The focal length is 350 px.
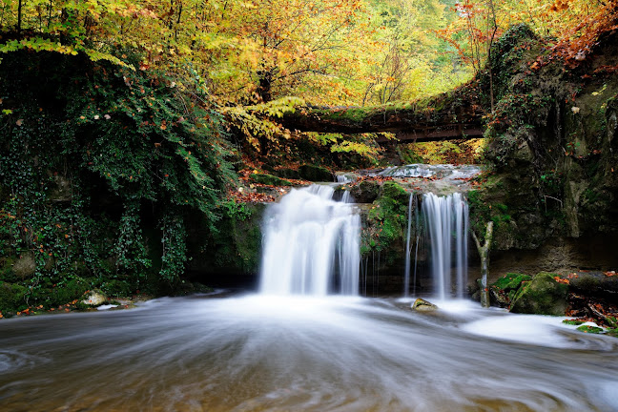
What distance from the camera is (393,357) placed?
380 cm

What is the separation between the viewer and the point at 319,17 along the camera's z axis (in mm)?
10570

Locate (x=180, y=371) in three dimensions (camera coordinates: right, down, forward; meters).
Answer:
(-1.13, 1.45, 3.05)

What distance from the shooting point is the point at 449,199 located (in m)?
7.68

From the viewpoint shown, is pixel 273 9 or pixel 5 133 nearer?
pixel 5 133

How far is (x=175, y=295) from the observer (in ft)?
24.3

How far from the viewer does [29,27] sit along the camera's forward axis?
18.5 feet

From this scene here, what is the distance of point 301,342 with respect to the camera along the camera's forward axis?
14.0ft

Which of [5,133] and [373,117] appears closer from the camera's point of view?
[5,133]

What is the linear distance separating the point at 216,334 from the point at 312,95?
30.2 ft

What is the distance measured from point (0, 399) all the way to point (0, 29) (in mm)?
5661

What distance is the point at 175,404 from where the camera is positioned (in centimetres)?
228

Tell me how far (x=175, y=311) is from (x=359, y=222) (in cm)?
408

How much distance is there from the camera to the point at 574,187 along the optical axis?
645cm

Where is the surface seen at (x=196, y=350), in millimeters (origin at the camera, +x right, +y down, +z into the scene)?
(-1225, 1580, 3793)

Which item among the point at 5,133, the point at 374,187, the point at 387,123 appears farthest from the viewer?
the point at 387,123

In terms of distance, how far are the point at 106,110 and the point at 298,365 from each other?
5.10 meters

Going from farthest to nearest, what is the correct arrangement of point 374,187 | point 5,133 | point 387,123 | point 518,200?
point 387,123 → point 374,187 → point 518,200 → point 5,133

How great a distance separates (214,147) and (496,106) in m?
6.40

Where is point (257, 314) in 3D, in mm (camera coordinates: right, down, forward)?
(-874, 1854, 5941)

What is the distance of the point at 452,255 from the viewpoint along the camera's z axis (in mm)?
7492

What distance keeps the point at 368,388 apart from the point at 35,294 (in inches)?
217

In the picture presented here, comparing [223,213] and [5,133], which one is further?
[223,213]
